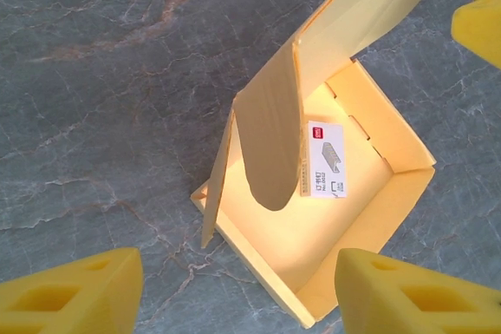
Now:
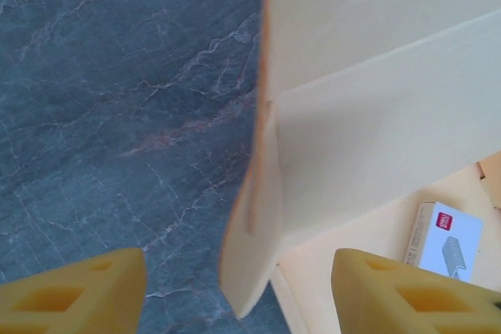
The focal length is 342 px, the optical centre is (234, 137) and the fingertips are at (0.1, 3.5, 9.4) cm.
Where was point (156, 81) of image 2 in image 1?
[70, 5]
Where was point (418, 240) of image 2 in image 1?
[305, 153]
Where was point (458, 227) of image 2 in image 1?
[327, 134]
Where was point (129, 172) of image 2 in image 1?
[37, 76]
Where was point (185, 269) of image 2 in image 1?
[84, 162]
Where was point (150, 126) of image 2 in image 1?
[61, 40]
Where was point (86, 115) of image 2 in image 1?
out of view
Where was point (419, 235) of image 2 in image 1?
[305, 149]
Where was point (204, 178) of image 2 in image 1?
[107, 88]
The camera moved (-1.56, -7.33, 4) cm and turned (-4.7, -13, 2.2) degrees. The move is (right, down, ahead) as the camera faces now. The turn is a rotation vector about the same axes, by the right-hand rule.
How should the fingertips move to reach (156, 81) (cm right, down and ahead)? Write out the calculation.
Same point in image 1: (70, 5)
Lens distortion: small
With the camera's turn undone = (70, 5) rotated by (4.7, 13, -2.2) degrees = (149, -12)
Parallax in y = -12 − 81 = -93 px
Pixels from centre = -12 − 137 = -149 px
Depth = (focal length × move down − pixels from centre × move ahead) ÷ parallax = (342 × (-7.33) − (-149) × 4) ÷ (-93) = (-2506.86 − (-596)) ÷ (-93) = -1910.86 ÷ (-93) = 20.5 cm
Right of the camera = (x − centre x) × depth ÷ focal length = (156 − 234) × 20.5 ÷ 342 = -4.7 cm
Down from the camera = (y − centre y) × depth ÷ focal length = (81 − 137) × 20.5 ÷ 342 = -3.4 cm
From the fingertips = (right, down, depth) − fingertips = (-4.7, -3.4, 20.5) − (0.1, 3.5, 9.4) = (-4.8, -6.9, 11.1) cm
If I closed now, would that point be between the fingertips? no
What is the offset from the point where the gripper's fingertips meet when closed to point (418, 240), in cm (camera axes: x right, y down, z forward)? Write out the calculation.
Same point in image 1: (305, 153)
Lens distortion: small
With the camera's turn undone = (305, 153) rotated by (4.7, 13, -2.2) degrees = (392, 120)
Parallax in y = 120 − 240 = -120 px
Pixels from centre = 120 − 137 = -17 px
Depth = (focal length × move down − pixels from centre × move ahead) ÷ parallax = (342 × (-7.33) − (-17) × 4) ÷ (-120) = (-2506.86 − (-68)) ÷ (-120) = -2438.86 ÷ (-120) = 20.3 cm
Right of the camera = (x − centre x) × depth ÷ focal length = (418 − 234) × 20.3 ÷ 342 = 10.9 cm
Down from the camera = (y − centre y) × depth ÷ focal length = (240 − 137) × 20.3 ÷ 342 = 6.1 cm
From the fingertips = (right, down, depth) − fingertips = (10.9, 6.1, 20.3) − (0.1, 3.5, 9.4) = (10.8, 2.6, 10.9) cm
If I closed now, would that point be between the fingertips? no
